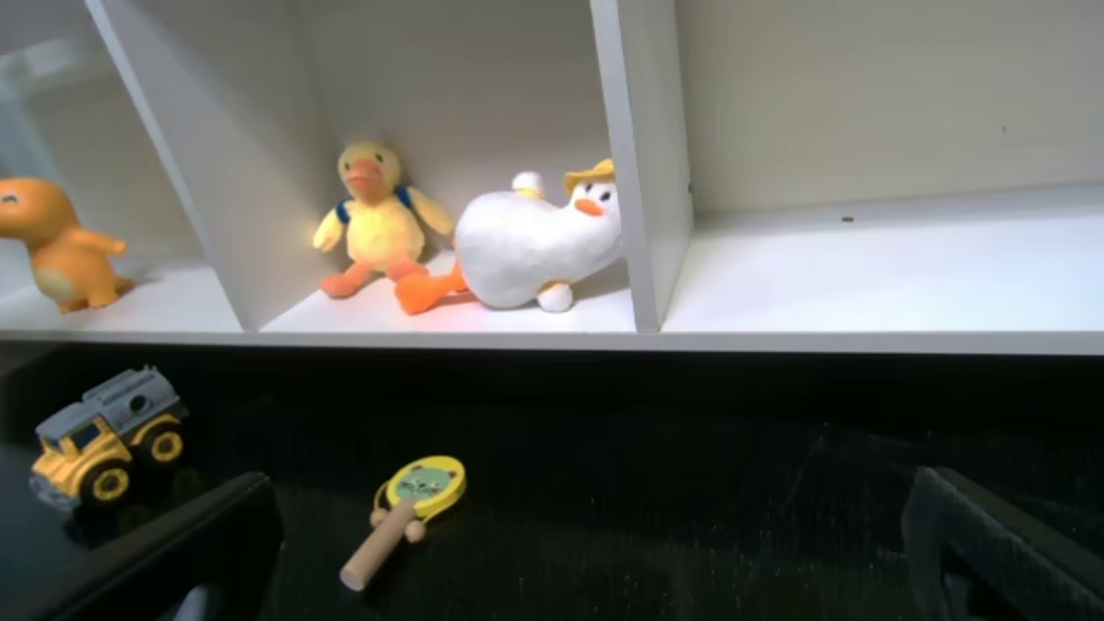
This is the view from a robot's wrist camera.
Input: Suppose the gripper picks items starting from the bottom of the frame and working up. Which of the yellow toy truck at pixel [112, 430] or the yellow plush duck at pixel [385, 232] does it pick second?
(A) the yellow toy truck
(B) the yellow plush duck
Output: (B)
Input: If this photo were printed as a transparency, would the yellow toy truck at pixel [112, 430] appear on the right or left when viewed face-down?
(A) left
(B) right
Output: (B)
Input: Sweeping the yellow toy truck at pixel [112, 430] away from the yellow plush duck at pixel [385, 232] means moving it which way in the image, left or right?
(A) right
(B) left
Output: (B)
Input: Would a gripper entering from the right border of the photo reach the yellow plush duck at pixel [385, 232] sooner than one entering from the left border?
(A) yes
(B) no
Output: (B)
